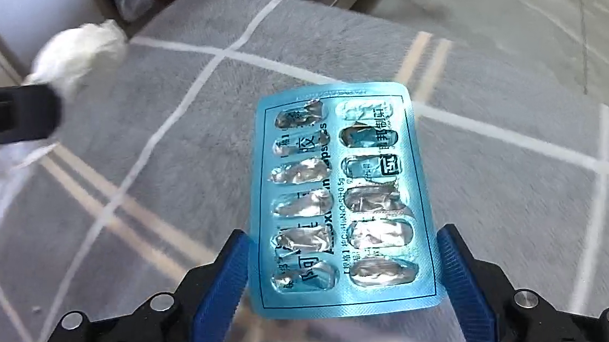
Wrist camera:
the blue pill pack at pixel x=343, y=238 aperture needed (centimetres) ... 6.5
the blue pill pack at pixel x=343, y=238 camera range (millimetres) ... 111
